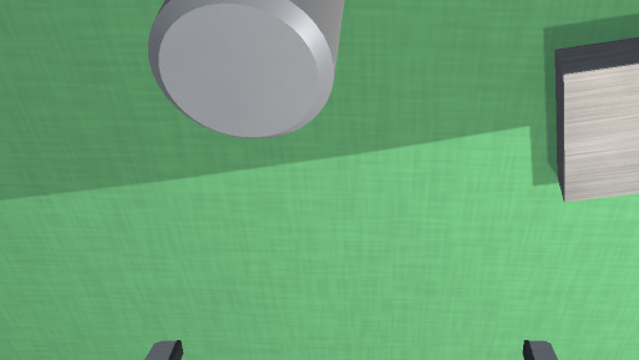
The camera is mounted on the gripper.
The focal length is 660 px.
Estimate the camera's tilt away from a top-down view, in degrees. 43
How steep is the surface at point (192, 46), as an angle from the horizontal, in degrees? 0
